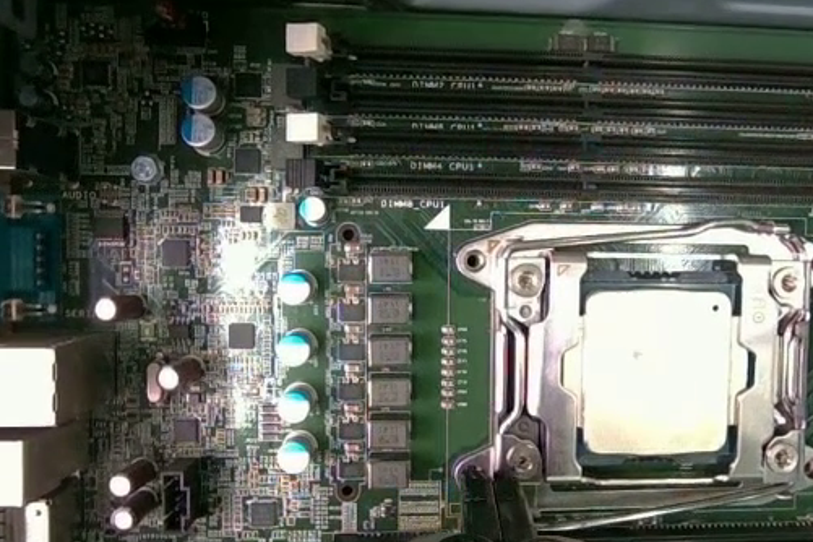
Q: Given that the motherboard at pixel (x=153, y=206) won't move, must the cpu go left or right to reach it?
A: left
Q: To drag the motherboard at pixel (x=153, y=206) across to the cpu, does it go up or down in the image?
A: down
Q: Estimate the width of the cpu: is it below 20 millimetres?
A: nope
